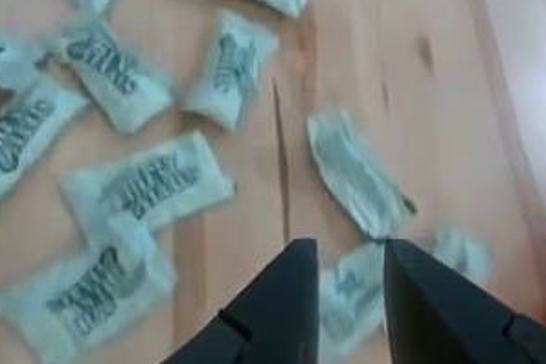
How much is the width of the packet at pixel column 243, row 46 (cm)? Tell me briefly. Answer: Somewhere near 2.4 cm.
